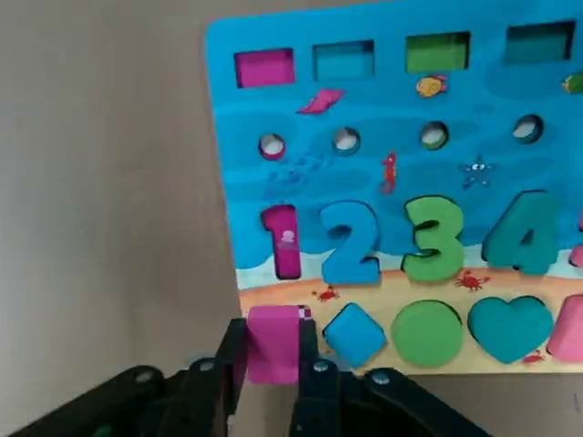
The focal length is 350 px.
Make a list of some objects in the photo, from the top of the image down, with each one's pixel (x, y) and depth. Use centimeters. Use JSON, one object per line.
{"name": "blue puzzle board", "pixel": [370, 137], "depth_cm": 14.0}
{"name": "pink number one", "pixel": [280, 220], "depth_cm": 15.6}
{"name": "green number three", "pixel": [437, 221], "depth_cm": 14.8}
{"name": "blue number two", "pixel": [351, 263], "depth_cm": 15.4}
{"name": "teal heart block", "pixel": [508, 331], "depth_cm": 16.1}
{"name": "green circle block", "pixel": [424, 333], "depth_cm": 16.4}
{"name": "blue diamond block", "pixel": [353, 335], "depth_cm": 16.5}
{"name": "pink puzzle piece", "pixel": [273, 348], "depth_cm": 14.5}

